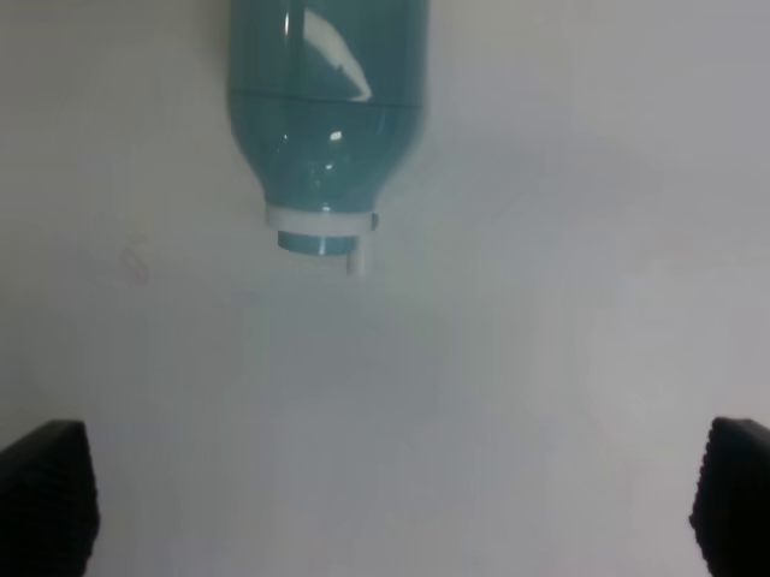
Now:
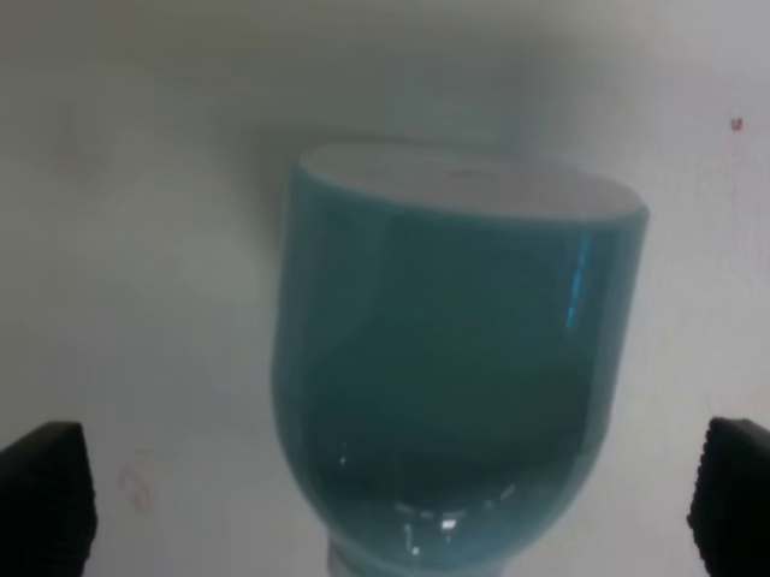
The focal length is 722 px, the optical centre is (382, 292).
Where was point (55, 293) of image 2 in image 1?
[81, 129]
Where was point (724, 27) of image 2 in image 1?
out of view
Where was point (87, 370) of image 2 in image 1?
[102, 185]
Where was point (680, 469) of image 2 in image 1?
[504, 234]
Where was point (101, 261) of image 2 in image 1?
[112, 104]
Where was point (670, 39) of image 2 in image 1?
out of view
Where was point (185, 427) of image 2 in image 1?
[172, 224]
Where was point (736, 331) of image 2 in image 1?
[530, 133]
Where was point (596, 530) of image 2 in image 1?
[453, 283]
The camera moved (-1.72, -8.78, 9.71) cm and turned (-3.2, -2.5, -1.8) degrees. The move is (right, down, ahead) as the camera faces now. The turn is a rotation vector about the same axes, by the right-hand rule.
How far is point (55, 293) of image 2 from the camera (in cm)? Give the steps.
Same point in image 1: (81, 129)
Lens distortion: small
With the camera's turn undone = (81, 129) rotated by (3.2, 2.5, 1.8) degrees = (119, 80)
Shift in y = 80 − 293 = -213 px
Pixels from centre = 80 − 292 = -212 px
Depth = (focal length × move down − pixels from centre × move ahead) / shift = (722 × (-8.78) − (-212) × 9.71) / (-213) = (-6339.16 − (-2058.52)) / (-213) = -4280.64 / (-213) = 20.1 cm
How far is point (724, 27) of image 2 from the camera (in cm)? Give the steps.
Same point in image 1: out of view, so can't triangulate
Depth by eye ≈ 16.9 cm
